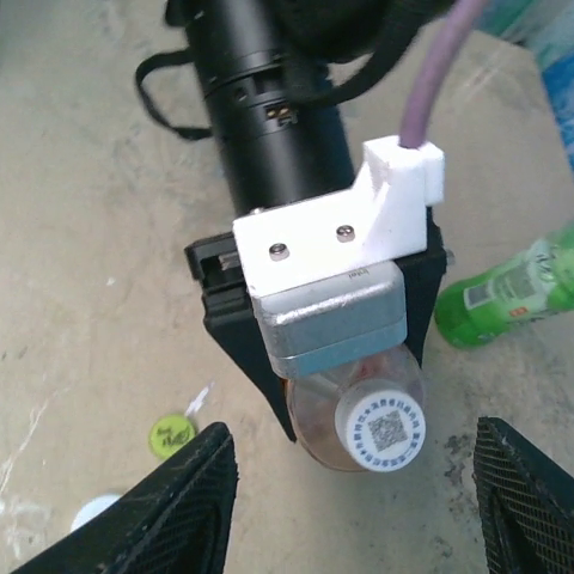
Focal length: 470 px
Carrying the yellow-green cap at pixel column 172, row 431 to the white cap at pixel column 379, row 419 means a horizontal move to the right in the frame.
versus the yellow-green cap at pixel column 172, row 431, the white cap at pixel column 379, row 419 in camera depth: closer
